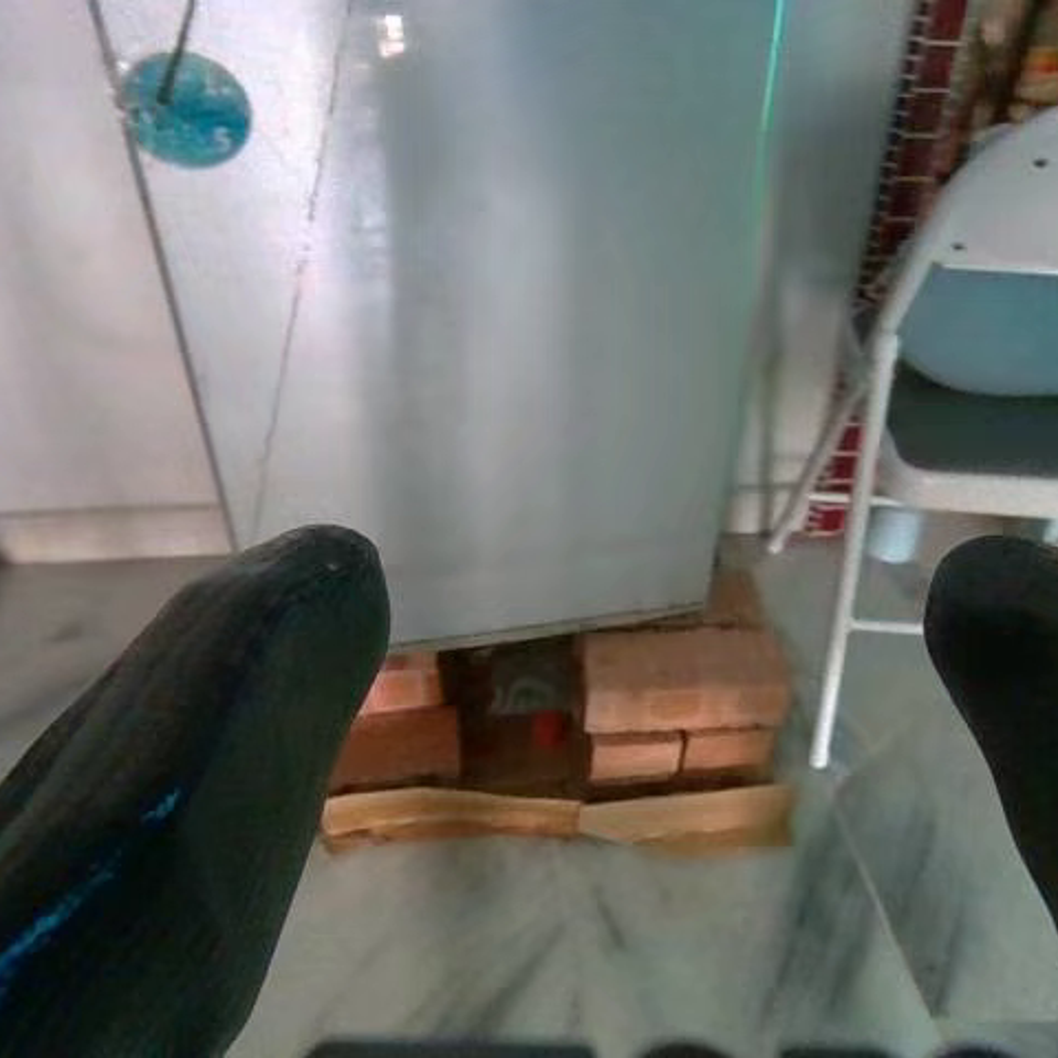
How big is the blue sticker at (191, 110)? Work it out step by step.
Actual size: about 7.8 cm
Endpoints: (126, 110), (250, 110)
Size in pixels = 250 - 126 = 124 px
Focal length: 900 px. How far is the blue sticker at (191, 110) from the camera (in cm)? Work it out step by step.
Distance = focal length * actual size / size in pixels = 900 * 7.8 / 124 = 56.6 cm
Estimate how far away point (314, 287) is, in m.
0.676
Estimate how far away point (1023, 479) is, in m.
0.861
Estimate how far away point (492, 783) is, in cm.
100.7
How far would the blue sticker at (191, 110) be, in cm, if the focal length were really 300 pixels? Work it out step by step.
Distance = focal length * actual size / size in pixels = 300 * 7.8 / 124 = 18.9 cm
